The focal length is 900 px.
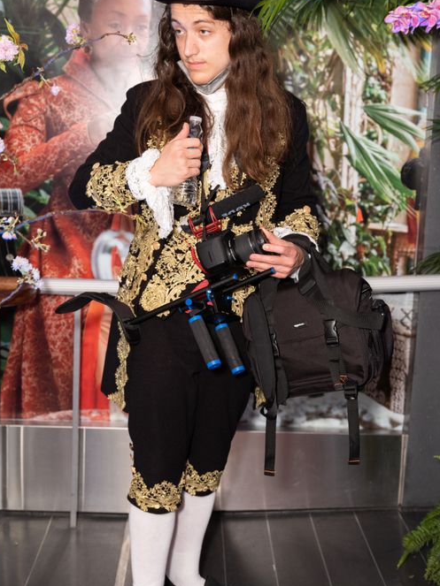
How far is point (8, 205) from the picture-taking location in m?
3.01

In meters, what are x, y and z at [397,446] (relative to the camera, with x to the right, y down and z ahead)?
(0.63, 0.55, 3.22)

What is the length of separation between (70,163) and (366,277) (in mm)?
1064

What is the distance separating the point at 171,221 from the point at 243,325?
304 millimetres

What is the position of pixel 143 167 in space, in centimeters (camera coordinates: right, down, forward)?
(-16, -27, 191)

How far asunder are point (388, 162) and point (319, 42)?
466 millimetres

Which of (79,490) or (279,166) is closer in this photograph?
(279,166)

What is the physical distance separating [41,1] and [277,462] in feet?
5.75

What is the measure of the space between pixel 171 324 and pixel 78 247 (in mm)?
1081

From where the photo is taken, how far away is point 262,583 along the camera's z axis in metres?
2.69

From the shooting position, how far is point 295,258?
199 centimetres

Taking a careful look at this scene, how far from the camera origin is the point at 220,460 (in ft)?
7.46

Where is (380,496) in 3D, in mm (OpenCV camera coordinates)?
(571, 726, 3241)

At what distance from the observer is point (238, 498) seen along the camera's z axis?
318cm

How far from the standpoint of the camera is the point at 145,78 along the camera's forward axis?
2.98m

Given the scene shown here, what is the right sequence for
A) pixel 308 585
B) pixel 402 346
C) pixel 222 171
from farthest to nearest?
1. pixel 402 346
2. pixel 308 585
3. pixel 222 171

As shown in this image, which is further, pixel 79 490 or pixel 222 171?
pixel 79 490

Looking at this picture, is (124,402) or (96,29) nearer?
(124,402)

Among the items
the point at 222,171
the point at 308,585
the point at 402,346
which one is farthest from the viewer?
the point at 402,346

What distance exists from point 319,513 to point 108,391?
129 cm

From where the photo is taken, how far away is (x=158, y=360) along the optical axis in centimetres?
205

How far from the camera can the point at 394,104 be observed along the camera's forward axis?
302 cm

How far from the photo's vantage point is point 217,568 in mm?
2768
